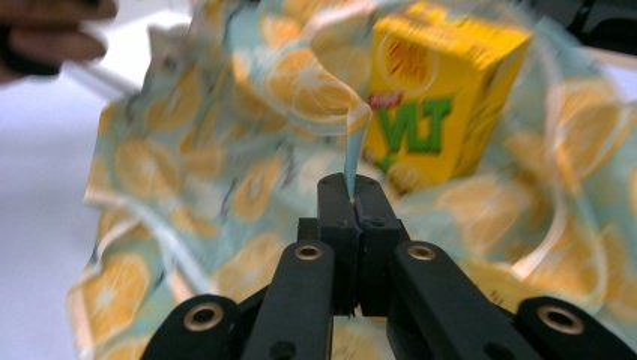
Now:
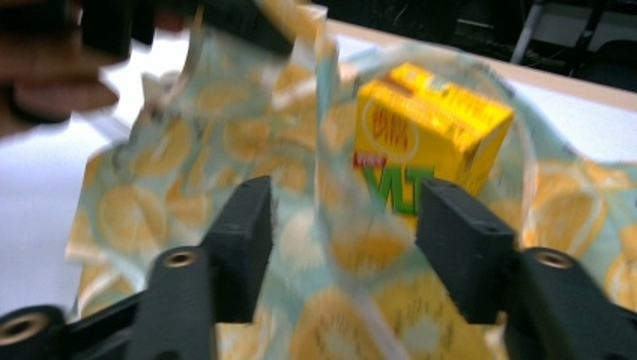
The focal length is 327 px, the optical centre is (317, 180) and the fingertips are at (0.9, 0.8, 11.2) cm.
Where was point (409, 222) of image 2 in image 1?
[423, 160]
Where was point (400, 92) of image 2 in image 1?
[417, 23]
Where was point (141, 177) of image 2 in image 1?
[154, 132]
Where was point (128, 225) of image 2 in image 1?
[144, 175]
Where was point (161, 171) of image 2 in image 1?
[173, 126]
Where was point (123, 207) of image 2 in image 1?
[138, 159]
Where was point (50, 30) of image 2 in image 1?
out of view
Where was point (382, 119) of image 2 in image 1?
[399, 52]
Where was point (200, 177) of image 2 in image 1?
[213, 128]
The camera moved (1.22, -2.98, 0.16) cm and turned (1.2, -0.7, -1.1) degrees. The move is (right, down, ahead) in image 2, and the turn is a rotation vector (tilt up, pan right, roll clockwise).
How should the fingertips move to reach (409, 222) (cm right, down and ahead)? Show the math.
Match in image 1: (423, 160)
Lens distortion: small
Corrected for the turn = (423, 160) rotated by (-1.2, 0.7, 1.1) degrees = (428, 169)
Shift in y = 169 - 222 = -53 px
Pixels from centre = 169 - 180 = -11 px
Depth = (focal length * move down - pixels from centre * move ahead) / shift = (327 * (-2.98) - (-11) * 0.16) / (-53) = (-974.46 - (-1.76)) / (-53) = -972.7 / (-53) = 18.4 cm
Right of the camera = (x - centre x) * depth / focal length = (409 - 317) * 18.4 / 327 = 5.2 cm
Down from the camera = (y - centre y) * depth / focal length = (222 - 180) * 18.4 / 327 = 2.4 cm
Offset = (right, down, depth) - fingertips = (5.2, 2.4, 18.4) - (0.9, 0.8, 11.2) = (4.3, 1.6, 7.2) cm
Between the fingers? no
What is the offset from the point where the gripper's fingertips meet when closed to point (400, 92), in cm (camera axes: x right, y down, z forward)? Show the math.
Match in image 1: (417, 23)
Lens distortion: small
Corrected for the turn = (417, 23) rotated by (-1.2, 0.7, 1.1) degrees = (423, 33)
Shift in y = 33 - 92 = -59 px
Pixels from centre = 33 - 180 = -147 px
Depth = (focal length * move down - pixels from centre * move ahead) / shift = (327 * (-2.98) - (-147) * 0.16) / (-59) = (-974.46 - (-23.52)) / (-59) = -950.94 / (-59) = 16.1 cm
Right of the camera = (x - centre x) * depth / focal length = (400 - 317) * 16.1 / 327 = 4.1 cm
Down from the camera = (y - centre y) * depth / focal length = (92 - 180) * 16.1 / 327 = -4.3 cm
Offset = (right, down, depth) - fingertips = (4.1, -4.3, 16.1) - (0.9, 0.8, 11.2) = (3.2, -5.1, 4.9) cm
Between the fingers? no
